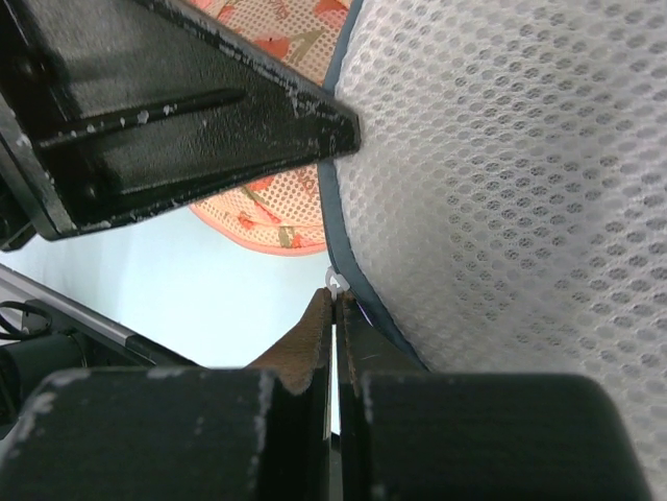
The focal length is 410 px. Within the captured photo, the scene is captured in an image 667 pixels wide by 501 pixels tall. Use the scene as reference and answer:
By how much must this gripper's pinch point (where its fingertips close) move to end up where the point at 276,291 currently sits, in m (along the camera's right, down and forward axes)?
(-0.041, 0.010, 0.131)

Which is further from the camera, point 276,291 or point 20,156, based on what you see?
point 276,291

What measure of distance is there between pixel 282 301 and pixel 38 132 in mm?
198

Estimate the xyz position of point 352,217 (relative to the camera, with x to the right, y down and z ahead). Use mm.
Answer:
(4, -11, 124)

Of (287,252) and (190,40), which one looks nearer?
(190,40)

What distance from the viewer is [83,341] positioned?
1.222ft

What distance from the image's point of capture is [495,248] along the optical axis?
101mm

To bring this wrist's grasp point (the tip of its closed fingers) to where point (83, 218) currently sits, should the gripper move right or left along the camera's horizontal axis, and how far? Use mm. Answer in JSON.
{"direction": "left", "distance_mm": 64}

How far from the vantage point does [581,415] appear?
0.106 feet

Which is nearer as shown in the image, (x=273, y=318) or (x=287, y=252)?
(x=287, y=252)

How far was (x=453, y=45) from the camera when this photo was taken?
10.5 cm

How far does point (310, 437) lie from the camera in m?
0.053

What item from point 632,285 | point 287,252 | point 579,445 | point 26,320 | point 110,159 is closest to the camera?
point 579,445

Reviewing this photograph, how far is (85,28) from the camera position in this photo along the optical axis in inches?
3.70

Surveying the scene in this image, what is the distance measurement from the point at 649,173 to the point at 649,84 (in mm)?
19

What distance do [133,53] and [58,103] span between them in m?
0.023

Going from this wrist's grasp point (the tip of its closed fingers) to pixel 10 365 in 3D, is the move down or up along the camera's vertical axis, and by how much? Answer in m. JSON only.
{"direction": "down", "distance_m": 0.074}

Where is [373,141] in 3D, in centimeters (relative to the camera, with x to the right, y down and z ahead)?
(1.0, -3.3, 12.0)

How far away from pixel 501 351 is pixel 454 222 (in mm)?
35

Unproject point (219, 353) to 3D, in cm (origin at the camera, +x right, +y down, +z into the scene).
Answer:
(-9.0, 7.6, 30.9)

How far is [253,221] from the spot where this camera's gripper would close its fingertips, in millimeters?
117

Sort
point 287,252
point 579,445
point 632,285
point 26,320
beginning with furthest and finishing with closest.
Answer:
point 26,320
point 287,252
point 632,285
point 579,445

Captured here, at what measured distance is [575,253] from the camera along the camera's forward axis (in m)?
0.091

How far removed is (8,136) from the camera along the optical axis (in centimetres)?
9.0

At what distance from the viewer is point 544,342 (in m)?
0.097

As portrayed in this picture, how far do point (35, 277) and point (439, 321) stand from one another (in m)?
0.478

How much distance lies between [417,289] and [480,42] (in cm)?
6.6
